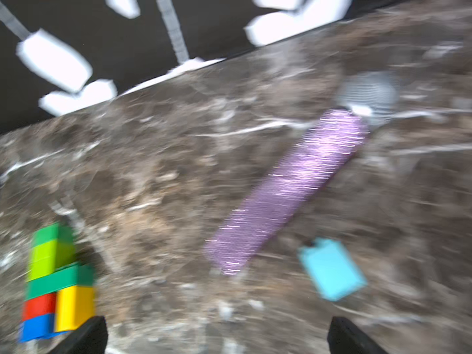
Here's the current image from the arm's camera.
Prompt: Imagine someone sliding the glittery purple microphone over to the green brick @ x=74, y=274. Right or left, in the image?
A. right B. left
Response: B.

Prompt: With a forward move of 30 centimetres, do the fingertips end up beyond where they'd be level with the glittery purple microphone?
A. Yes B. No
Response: A.

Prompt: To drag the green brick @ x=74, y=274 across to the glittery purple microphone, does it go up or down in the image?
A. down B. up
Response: B.

